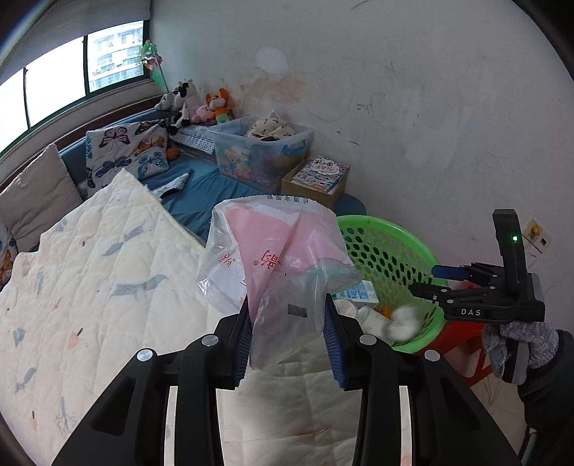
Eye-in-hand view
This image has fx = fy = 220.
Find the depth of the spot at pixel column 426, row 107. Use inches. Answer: approx. 22.1 in
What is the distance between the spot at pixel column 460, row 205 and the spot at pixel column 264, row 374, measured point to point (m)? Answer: approx. 0.907 m
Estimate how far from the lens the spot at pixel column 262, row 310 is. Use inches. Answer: approx. 3.8 in
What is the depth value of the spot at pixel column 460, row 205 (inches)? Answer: approx. 26.2 in
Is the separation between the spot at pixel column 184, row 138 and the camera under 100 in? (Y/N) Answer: Y
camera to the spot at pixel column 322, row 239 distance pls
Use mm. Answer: approx. 120 mm
